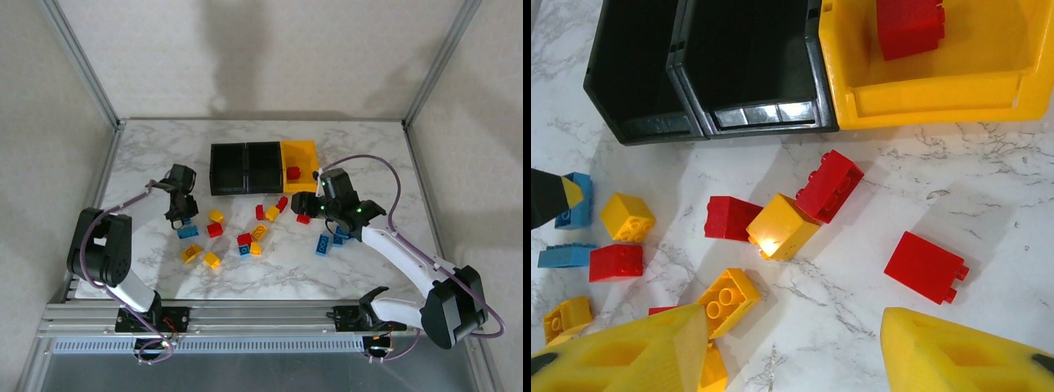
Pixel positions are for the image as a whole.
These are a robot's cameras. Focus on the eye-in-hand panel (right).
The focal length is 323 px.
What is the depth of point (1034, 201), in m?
0.194
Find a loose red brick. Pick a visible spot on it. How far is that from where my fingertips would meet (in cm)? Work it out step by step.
Where the fingertips would meet: pixel (794, 322), depth ≈ 9.3 cm
Loose red brick: pixel (925, 266), depth ≈ 20.0 cm
Forward = object depth - fingertip depth = 20.0 - 9.3 = 10.7 cm
Right of the fingertips ≈ 8.2 cm
Down from the fingertips ≈ 0.6 cm
Total distance = √(forward² + right² + down²) = √(10.7² + 8.2² + 0.6²) = 13.5 cm
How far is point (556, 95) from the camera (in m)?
0.485
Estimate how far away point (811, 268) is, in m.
0.249
